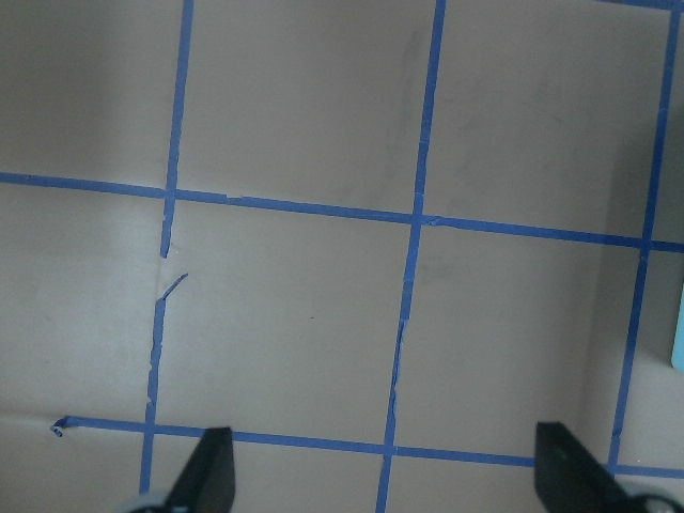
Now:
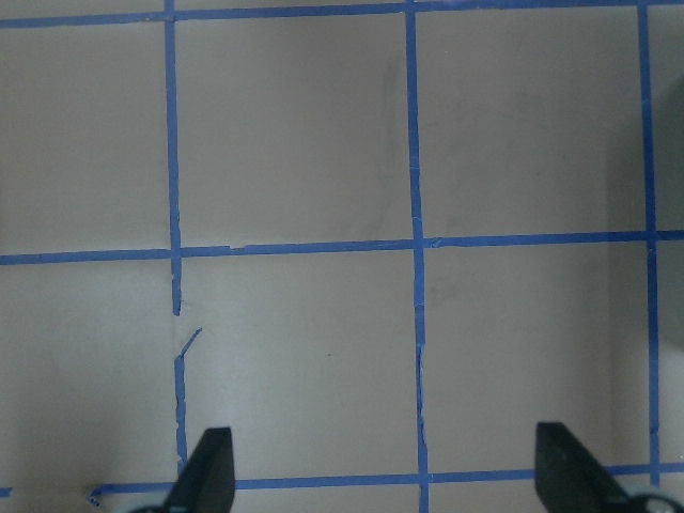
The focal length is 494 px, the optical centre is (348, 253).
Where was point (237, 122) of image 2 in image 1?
[251, 69]
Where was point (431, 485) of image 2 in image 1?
[394, 457]
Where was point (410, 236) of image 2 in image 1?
[410, 211]
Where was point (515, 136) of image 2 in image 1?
[529, 125]
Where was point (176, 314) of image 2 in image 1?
[163, 256]
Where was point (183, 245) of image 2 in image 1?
[178, 187]
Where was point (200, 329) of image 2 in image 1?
[185, 275]
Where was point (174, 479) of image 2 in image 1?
[141, 419]
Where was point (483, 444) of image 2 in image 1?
[451, 424]
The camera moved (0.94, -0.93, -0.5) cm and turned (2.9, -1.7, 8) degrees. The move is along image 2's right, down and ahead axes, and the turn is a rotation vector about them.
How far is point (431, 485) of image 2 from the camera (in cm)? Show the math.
Same point in image 1: (394, 457)
Lens distortion: small
Corrected for the turn = (394, 457) rotated by (-2.9, 1.7, -8) degrees = (440, 478)
Disparity in x = 440 - 431 = 9 px, too small to triangulate
Depth by eye ≈ 50.7 cm
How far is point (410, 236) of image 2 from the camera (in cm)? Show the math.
Same point in image 1: (410, 211)
Lens distortion: small
Corrected for the turn = (410, 211) rotated by (-2.9, 1.7, -8) degrees = (420, 227)
Disparity in x = 420 - 410 = 10 px
Pixels from centre = 420 - 348 = 72 px
Depth = (focal length · move right - pixels from centre · move ahead) / disparity = (494 · 0.94 - 72 · (-0.5)) / 10 = (464.36 - (-36)) / 10 = 500.36 / 10 = 50.0 cm
